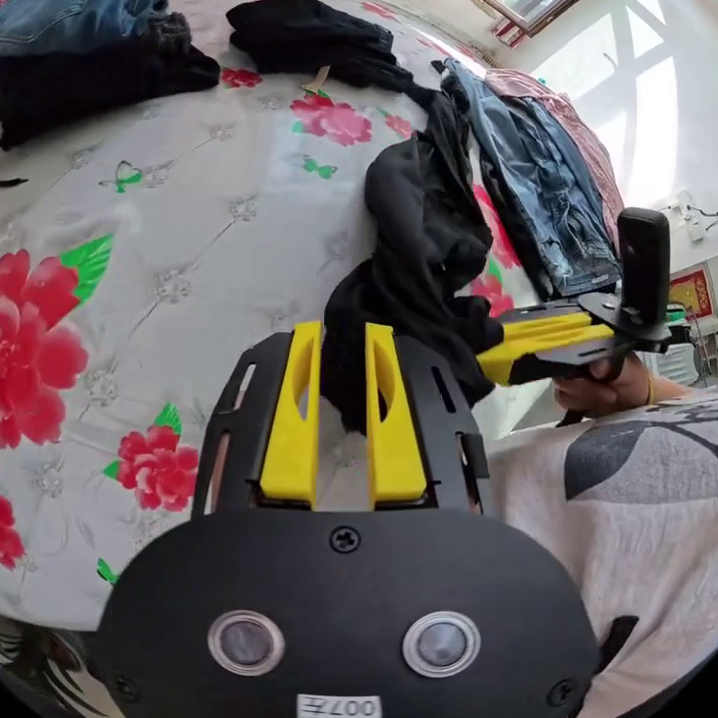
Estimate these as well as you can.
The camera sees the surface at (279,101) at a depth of 279 mm.
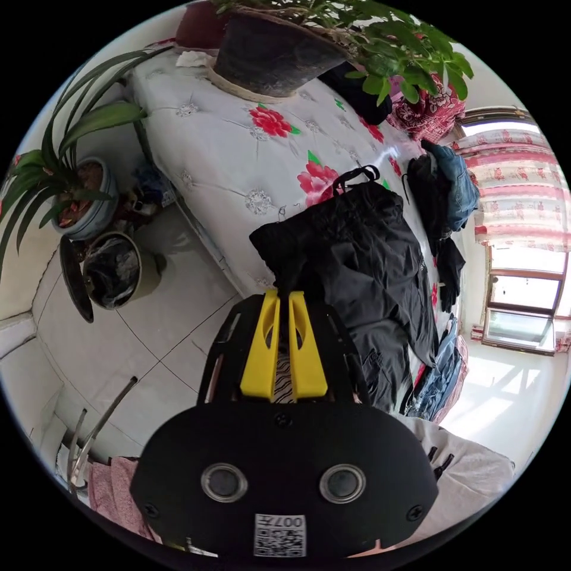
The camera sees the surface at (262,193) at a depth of 180 mm.
